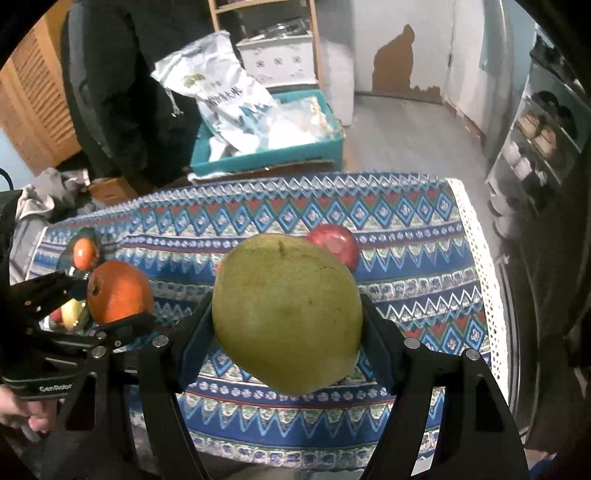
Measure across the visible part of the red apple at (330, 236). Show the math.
Physical size ≈ 6.0 cm
Edge pixels: (316, 226), (358, 256)
Size in pixels = √((358 - 316)² + (256 - 226)²) = 52 px
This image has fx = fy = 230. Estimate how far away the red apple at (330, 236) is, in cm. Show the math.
Distance = focal length · physical size / size in pixels = 230 · 6.0 / 52 = 26.5 cm
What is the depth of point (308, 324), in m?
0.075
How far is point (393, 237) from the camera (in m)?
0.302
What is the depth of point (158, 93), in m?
0.476
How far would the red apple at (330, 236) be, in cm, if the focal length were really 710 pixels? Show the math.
Distance = focal length · physical size / size in pixels = 710 · 6.0 / 52 = 81.9 cm
